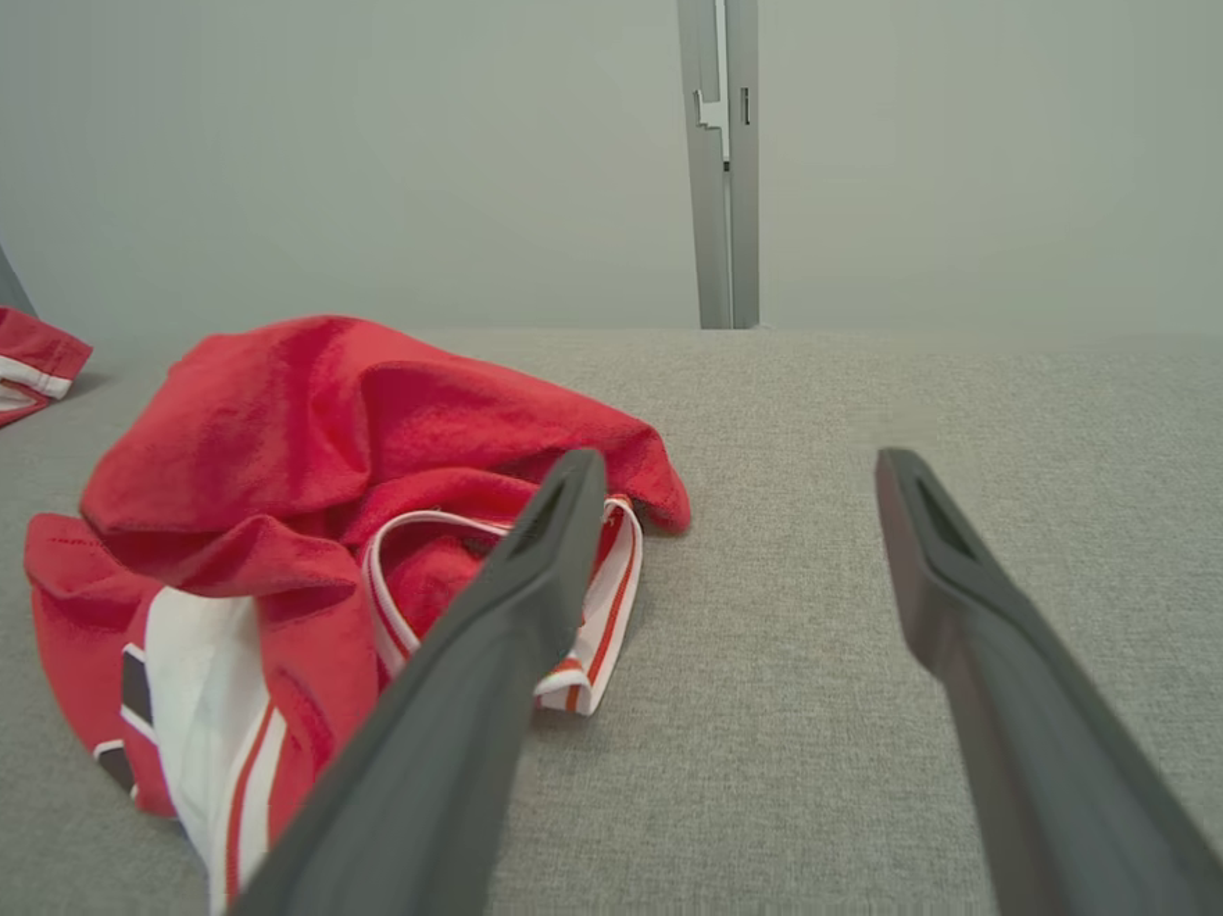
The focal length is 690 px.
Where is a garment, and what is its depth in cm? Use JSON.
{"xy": [329, 462], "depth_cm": 22.5}
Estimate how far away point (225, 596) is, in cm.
19.3
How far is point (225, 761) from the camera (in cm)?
18.1
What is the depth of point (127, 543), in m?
0.178
